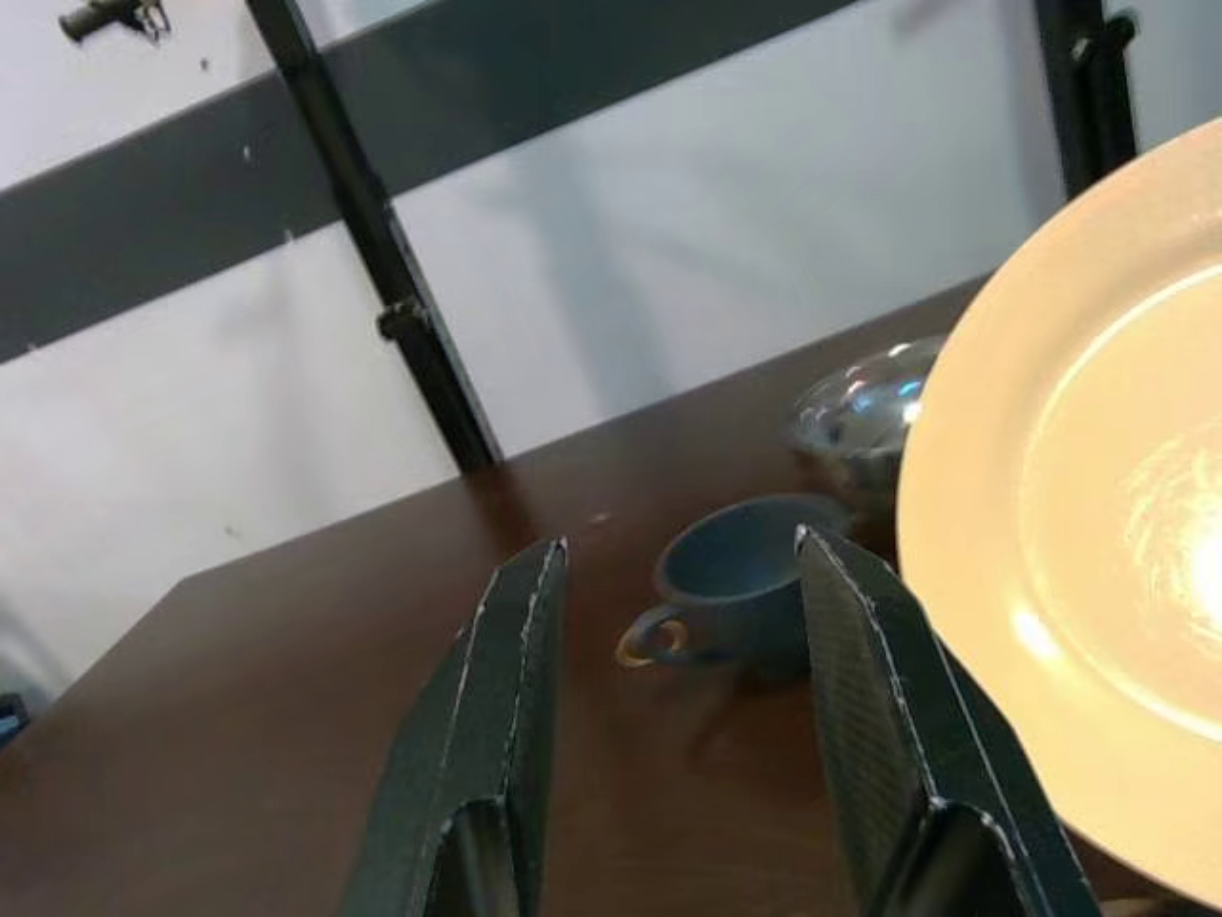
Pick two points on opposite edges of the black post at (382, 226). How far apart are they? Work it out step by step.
Real span ≈ 5.0 cm
Endpoints: (354, 239), (398, 220)
Span in the image = √((398 − 354)² + (239 − 220)²) = 48 px
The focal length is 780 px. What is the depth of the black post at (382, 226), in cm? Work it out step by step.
Depth = focal length × real span / span in the image = 780 × 5.0 / 48 = 81.2 cm
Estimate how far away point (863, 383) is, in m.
0.51
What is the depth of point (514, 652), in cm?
8.0
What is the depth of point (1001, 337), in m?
0.23
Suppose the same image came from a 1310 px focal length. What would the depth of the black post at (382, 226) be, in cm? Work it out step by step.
Depth = focal length × real span / span in the image = 1310 × 5.0 / 48 = 136.5 cm
